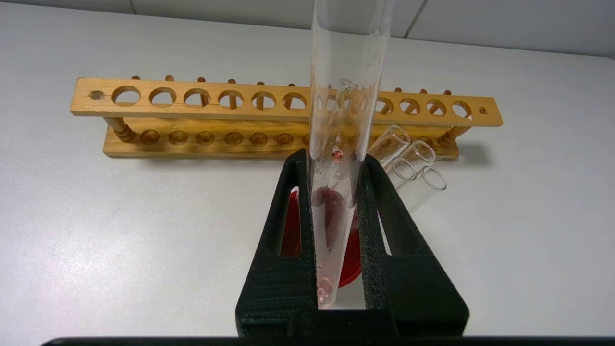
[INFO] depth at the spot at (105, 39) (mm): 399
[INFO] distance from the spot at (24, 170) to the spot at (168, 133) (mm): 144
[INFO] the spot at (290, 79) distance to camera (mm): 419
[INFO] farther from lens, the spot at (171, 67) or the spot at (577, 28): spot at (577, 28)
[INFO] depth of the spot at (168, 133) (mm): 340
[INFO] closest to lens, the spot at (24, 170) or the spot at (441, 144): spot at (24, 170)
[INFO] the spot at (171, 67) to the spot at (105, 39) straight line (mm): 95
